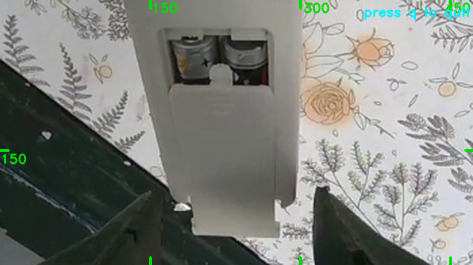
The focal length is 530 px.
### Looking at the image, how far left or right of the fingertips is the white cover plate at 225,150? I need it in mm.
Left by 3 millimeters.

